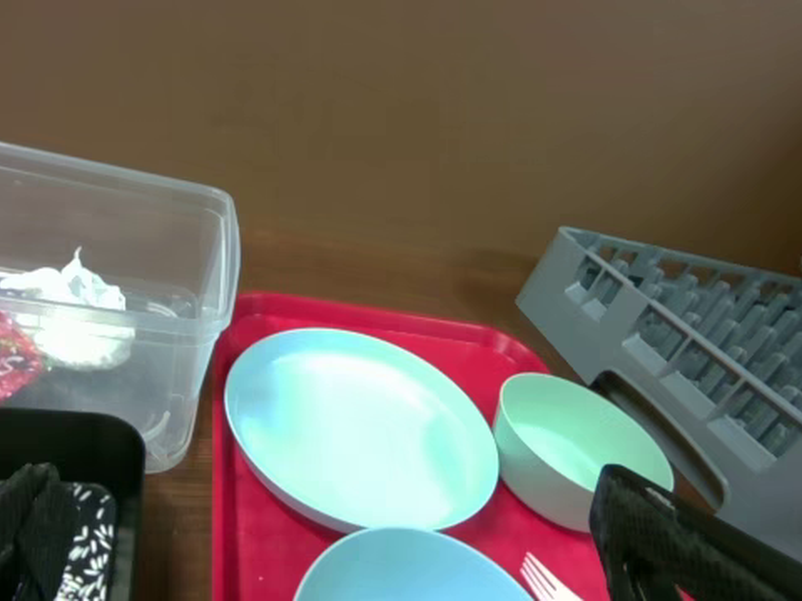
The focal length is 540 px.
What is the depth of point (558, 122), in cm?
62.1
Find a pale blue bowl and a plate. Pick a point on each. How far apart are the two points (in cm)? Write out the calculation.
Pale blue bowl: at (386, 565), depth ≈ 25.2 cm
Plate: at (360, 431), depth ≈ 36.9 cm
Gap across the image ≈ 3.6 cm
Depth gap = 36.9 - 25.2 = 11.7 cm
Distance = √(gap across the image² + depth gap²) = √(3.6² + 11.7²) = 12.2 cm
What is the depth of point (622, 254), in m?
0.649
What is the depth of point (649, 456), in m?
0.372
